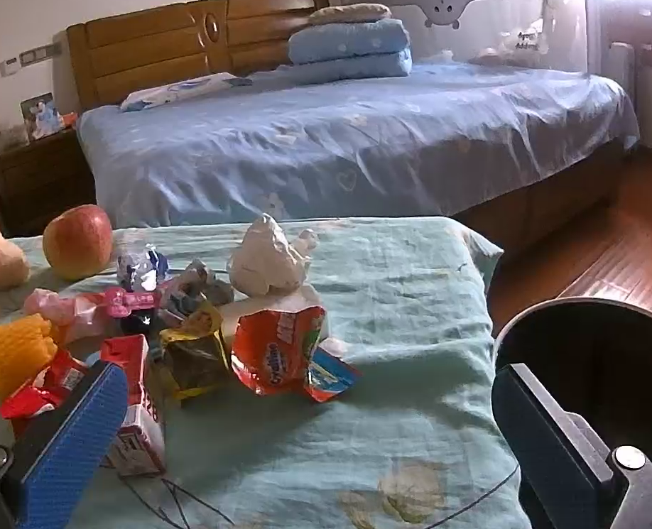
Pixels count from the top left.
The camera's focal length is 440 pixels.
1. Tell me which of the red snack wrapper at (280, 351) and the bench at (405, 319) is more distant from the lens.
the bench
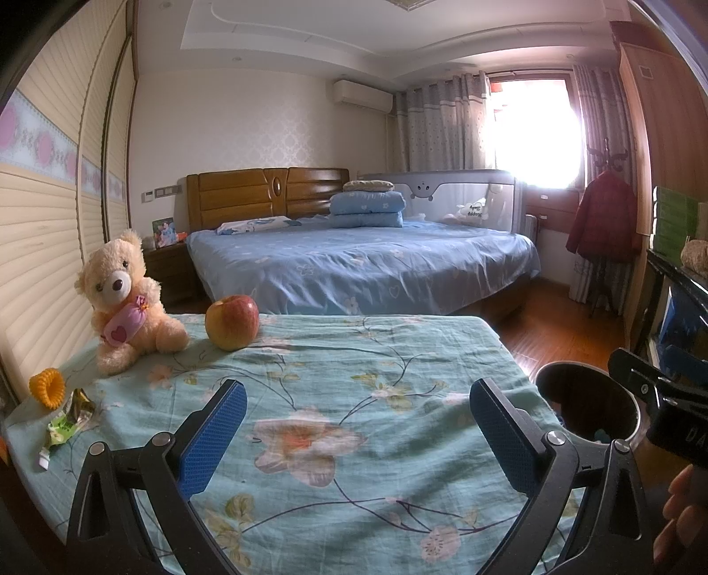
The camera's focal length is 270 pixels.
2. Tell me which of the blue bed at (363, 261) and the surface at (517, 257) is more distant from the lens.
the surface at (517, 257)
